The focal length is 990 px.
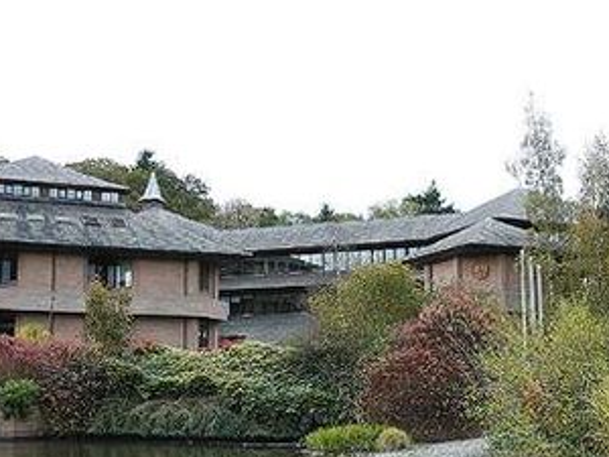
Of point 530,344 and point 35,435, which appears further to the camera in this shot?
point 35,435

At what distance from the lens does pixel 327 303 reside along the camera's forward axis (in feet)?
115

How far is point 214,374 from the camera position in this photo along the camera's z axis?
1242 inches

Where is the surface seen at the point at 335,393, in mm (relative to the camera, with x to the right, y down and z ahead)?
(937, 4926, 29592)

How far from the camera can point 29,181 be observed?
44.2m

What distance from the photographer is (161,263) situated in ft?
139

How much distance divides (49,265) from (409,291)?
15603 millimetres

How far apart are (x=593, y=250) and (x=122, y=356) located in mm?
15986

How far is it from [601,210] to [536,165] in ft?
17.1

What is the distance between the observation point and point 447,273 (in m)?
44.2

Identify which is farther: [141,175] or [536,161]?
[141,175]

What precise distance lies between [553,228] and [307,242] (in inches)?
896

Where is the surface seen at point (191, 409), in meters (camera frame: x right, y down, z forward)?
(-3.51, 5.62, 30.64)

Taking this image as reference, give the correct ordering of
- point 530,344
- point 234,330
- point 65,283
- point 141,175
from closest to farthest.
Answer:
point 530,344, point 65,283, point 234,330, point 141,175

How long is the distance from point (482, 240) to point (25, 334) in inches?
738

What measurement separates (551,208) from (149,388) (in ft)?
48.8

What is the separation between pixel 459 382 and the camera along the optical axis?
23464 mm

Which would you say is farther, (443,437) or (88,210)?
(88,210)

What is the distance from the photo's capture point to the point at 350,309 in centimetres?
3324

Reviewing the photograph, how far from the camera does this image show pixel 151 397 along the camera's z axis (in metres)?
32.1

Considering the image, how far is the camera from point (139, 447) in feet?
90.7

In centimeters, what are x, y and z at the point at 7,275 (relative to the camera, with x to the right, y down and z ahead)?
(-1225, 193, 4064)

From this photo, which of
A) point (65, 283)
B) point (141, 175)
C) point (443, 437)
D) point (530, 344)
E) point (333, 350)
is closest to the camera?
point (530, 344)
